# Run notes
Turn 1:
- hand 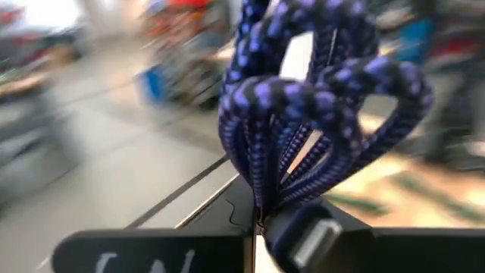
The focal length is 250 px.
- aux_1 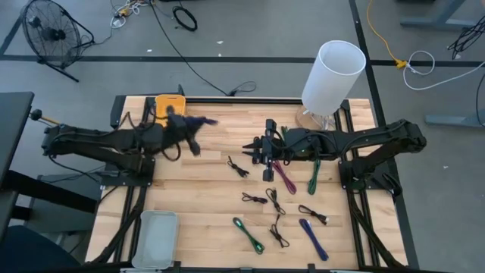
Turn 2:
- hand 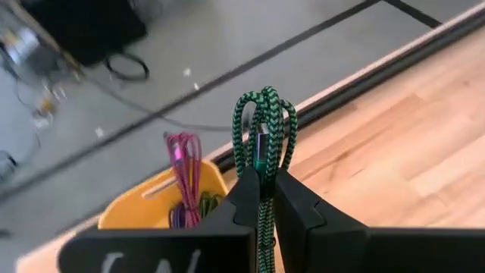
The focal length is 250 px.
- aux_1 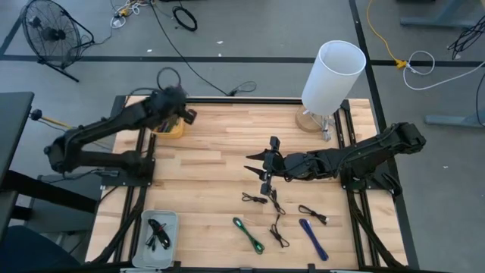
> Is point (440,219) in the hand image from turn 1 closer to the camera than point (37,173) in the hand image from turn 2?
yes
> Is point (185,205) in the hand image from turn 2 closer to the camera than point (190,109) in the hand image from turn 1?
yes
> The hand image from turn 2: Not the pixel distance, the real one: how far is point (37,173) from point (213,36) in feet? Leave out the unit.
5.1
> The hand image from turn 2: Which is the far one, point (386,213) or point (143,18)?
point (143,18)
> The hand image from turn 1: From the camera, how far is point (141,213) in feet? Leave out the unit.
5.6
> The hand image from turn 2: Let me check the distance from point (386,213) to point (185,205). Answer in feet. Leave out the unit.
0.8
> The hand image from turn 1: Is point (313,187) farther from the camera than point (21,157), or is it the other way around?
point (21,157)
